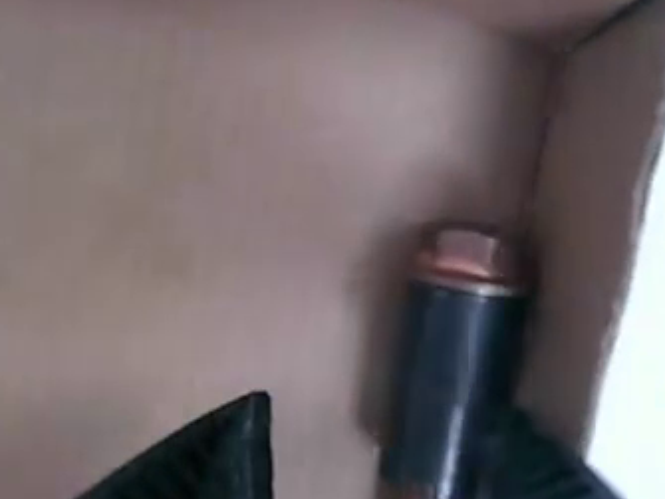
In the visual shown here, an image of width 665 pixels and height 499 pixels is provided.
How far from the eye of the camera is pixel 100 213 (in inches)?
5.99

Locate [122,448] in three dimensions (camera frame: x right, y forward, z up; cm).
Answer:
(-3.7, 15.7, -3.5)

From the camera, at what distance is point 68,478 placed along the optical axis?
158mm

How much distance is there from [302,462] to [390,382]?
0.070 ft

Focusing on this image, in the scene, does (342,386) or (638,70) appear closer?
(638,70)

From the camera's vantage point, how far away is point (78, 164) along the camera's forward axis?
151 mm

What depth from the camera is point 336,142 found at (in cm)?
15.1

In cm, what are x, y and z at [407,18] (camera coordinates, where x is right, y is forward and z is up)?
(1.2, 14.9, 3.8)

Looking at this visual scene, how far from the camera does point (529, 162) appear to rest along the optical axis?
152mm

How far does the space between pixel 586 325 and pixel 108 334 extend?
0.263 feet

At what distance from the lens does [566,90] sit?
0.481 feet

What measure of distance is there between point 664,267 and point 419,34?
0.058 metres

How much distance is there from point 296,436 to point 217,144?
0.053m

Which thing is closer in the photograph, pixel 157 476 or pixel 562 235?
pixel 157 476

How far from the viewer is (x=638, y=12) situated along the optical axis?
12.7 centimetres

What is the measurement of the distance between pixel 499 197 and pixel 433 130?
1.6 cm

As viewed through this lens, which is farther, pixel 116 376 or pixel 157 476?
pixel 116 376

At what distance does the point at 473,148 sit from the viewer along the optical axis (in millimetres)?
152

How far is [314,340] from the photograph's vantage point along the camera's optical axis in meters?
0.156

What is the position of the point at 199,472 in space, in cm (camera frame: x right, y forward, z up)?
(-1.6, 11.0, -2.7)

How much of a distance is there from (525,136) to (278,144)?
0.136 ft
